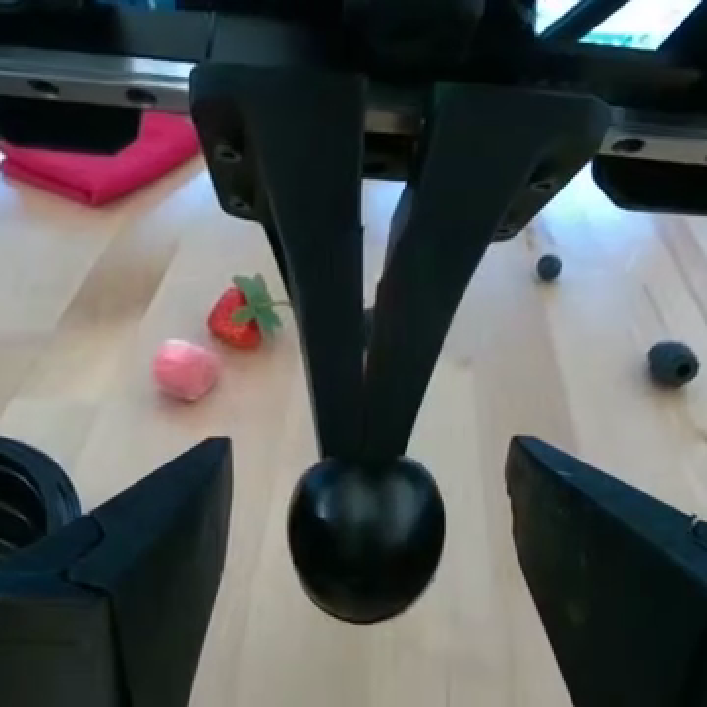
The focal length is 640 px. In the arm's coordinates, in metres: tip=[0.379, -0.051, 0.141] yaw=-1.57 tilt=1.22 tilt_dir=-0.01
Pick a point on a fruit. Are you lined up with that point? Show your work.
Fruit: pixel (366, 539)
Spot straight below the gripper: (375, 471)
Offset right in the picture: about -0.002 m
Offset up in the picture: about -0.014 m
Picture right, in the arm's axes = (cos(yaw), sin(yaw)) = (cos(-1.57), sin(-1.57)) = (0.001, -1.000)
Picture up, in the arm's axes = (-sin(yaw), cos(yaw)) = (1.000, 0.001)
Move = offset right * picture right + offset up * picture up = -0.002 * (0.001, -1.000) + (-0.014) * (1.000, 0.001) = (-0.014, 0.002) m
Target = tip + move = (0.379, -0.051) + (-0.014, 0.002) = (0.365, -0.049) m
Length of the move = sqrt((-0.014)^2 + 0.002^2) = 0.014 m
Lined up (within 0.02 m)? 0.014 < 0.02, so yes
